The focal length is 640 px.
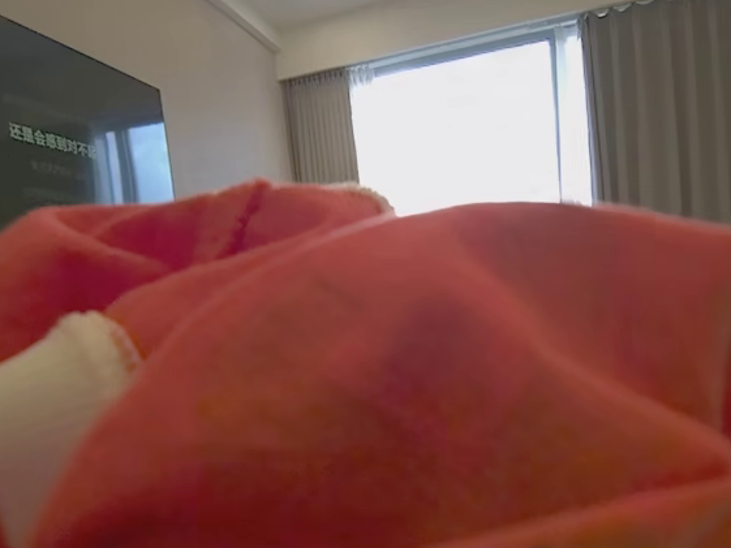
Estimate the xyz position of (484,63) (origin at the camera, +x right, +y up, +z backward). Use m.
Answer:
(0.635, 1.118, -3.599)

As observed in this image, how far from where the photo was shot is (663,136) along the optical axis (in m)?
3.284

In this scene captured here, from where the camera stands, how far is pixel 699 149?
3242 mm

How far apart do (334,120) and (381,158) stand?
344mm

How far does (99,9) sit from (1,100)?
762 millimetres

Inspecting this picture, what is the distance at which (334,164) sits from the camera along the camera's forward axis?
11.719ft

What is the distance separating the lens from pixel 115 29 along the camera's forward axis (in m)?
2.415

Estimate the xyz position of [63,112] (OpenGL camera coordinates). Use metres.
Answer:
(-0.893, 0.473, -1.955)

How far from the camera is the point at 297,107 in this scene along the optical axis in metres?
3.642

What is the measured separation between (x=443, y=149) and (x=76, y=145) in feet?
6.984

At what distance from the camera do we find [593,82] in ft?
11.059

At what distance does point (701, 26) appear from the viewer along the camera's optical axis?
3239 millimetres

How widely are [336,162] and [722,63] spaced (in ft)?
6.393

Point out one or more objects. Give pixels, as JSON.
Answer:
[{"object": "cloth", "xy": [377, 466]}]

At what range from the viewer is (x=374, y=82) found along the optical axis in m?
3.741
